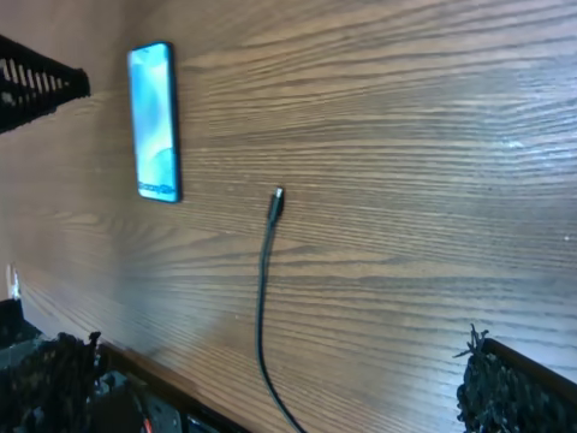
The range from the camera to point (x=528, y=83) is eight inches.
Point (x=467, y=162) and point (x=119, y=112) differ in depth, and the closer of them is point (x=467, y=162).
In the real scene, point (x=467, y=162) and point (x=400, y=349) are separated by five inches, point to point.
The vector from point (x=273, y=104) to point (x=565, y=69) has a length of seven inches.
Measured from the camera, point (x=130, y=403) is eighteen inches away.
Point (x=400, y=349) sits eleven inches from the camera.
